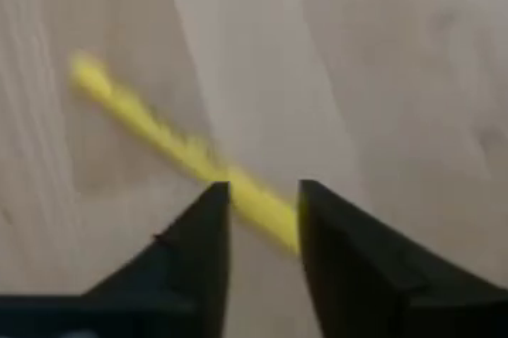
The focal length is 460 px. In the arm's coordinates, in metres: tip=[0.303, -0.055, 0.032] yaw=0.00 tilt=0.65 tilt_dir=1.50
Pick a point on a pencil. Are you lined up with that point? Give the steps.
Pencil: pixel (146, 126)
Going straight down, the gripper lands at: (245, 211)
Error right in the picture ≈ -0.033 m
Error up in the picture ≈ 0.028 m
Picture right, in the arm's axes = (cos(yaw), sin(yaw)) = (cos(0.00), sin(0.00)) = (1.000, 0.000)
Picture up, in the arm's axes = (-sin(yaw), cos(yaw)) = (0.000, 1.000)
Move = error right × picture right + error up × picture up = -0.033 × (1.000, 0.000) + 0.028 × (0.000, 1.000) = (-0.033, 0.028) m
New position = tip + move = (0.303, -0.055) + (-0.033, 0.028) = (0.270, -0.027) m
Length of the move = √((-0.033)² + 0.028²) = 0.043 m
Lined up (within 0.02 m)? 0.043 ≥ 0.02, so no
